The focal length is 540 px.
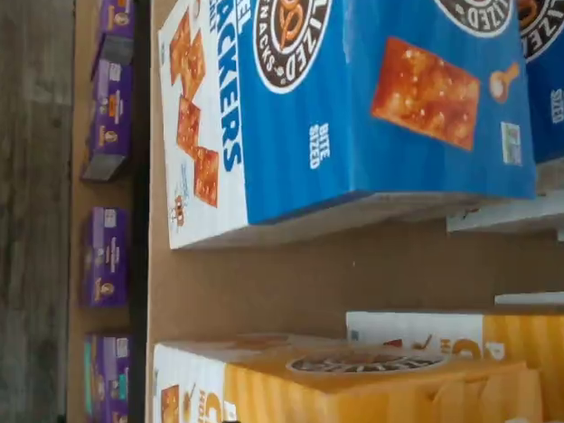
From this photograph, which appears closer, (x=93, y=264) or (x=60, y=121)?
(x=93, y=264)

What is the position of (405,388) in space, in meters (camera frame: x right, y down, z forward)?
(0.032, 0.045, 0.139)

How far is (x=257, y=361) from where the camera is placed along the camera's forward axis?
0.20 m

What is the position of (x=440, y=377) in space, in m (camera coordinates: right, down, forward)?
(0.042, 0.044, 0.145)

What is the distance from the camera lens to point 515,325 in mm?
247

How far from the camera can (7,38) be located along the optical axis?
100.6 cm

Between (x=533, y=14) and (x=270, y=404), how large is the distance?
197mm

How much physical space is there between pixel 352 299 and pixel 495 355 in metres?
0.14

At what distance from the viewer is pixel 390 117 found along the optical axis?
0.15m

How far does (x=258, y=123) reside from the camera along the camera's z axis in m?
0.21

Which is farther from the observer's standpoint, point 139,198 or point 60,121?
point 60,121

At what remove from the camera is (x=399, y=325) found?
12.91 inches

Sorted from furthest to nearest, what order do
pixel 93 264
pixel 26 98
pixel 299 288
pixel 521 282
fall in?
pixel 26 98, pixel 93 264, pixel 521 282, pixel 299 288

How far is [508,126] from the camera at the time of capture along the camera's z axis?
0.568 ft

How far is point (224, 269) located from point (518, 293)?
26.2cm

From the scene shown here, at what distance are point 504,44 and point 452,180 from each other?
5.3 centimetres

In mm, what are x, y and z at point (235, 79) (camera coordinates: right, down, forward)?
(-20, -56, 232)

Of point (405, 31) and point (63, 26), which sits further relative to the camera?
point (63, 26)

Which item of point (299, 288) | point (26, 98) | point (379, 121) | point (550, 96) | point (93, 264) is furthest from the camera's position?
point (26, 98)

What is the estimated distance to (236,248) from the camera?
0.36 m

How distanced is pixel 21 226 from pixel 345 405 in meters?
0.96

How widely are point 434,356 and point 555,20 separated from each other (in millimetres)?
151

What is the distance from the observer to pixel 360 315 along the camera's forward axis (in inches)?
14.53
